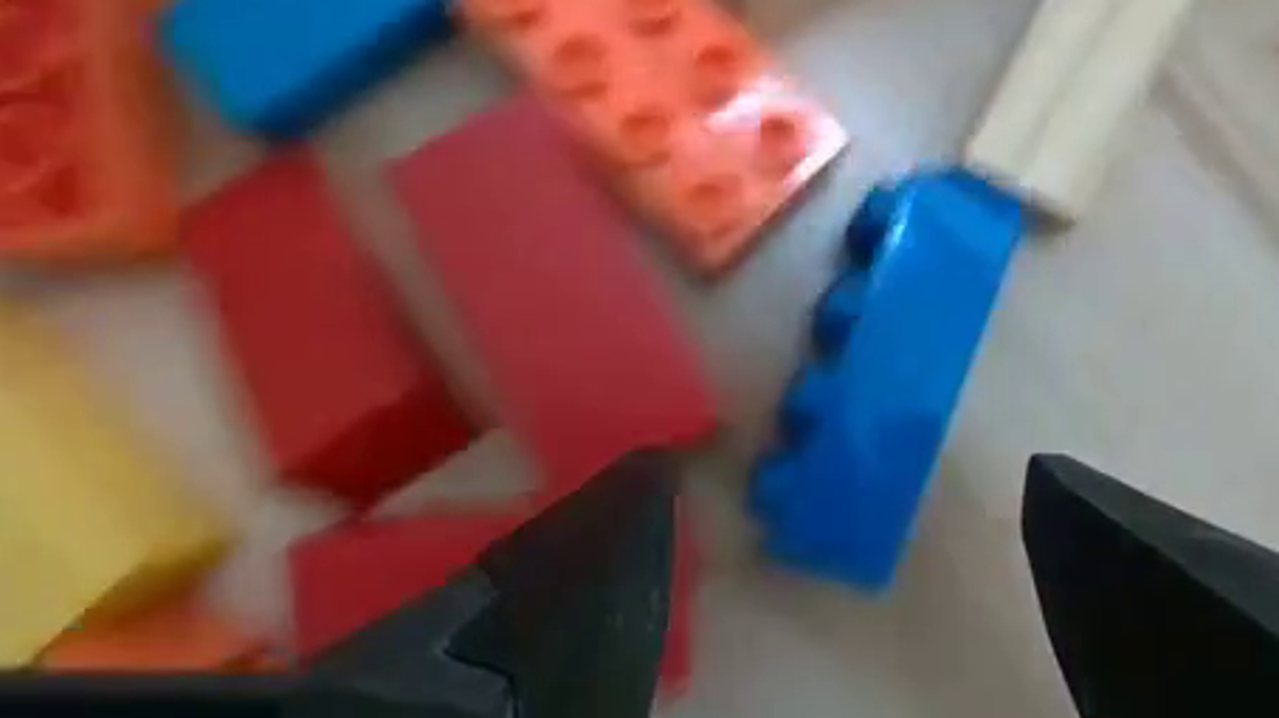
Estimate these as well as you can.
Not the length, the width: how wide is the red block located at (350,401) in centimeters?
2.7cm
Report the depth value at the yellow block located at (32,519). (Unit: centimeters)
13.5cm
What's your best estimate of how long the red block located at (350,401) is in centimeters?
6.1cm
